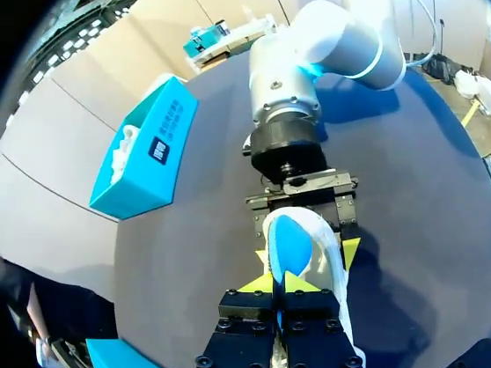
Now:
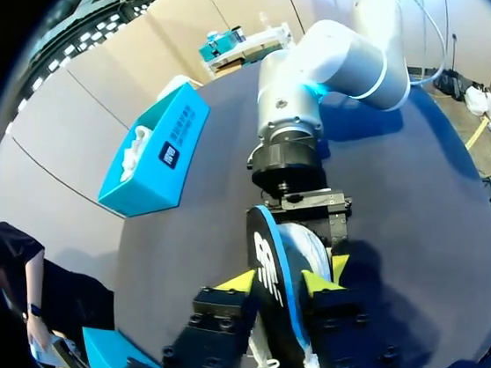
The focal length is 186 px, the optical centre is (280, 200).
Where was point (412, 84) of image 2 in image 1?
[406, 64]
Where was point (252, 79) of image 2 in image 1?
[239, 69]
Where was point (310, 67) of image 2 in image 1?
[304, 47]
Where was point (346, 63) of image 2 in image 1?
[341, 42]
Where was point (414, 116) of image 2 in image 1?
[410, 97]
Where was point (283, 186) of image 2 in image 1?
[286, 167]
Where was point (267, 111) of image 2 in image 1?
[261, 93]
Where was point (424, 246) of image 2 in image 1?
[432, 225]
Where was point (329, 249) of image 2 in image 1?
[338, 234]
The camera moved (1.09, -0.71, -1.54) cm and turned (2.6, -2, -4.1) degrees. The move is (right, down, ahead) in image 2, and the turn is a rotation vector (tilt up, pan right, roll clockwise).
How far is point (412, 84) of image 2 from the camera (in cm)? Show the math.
Same point in image 1: (406, 64)
Lens distortion: too large to triangulate
Estimated depth: about 31.4 cm
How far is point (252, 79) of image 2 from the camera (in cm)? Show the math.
Same point in image 1: (239, 69)
Lens distortion: too large to triangulate
Estimated depth: about 56.1 cm
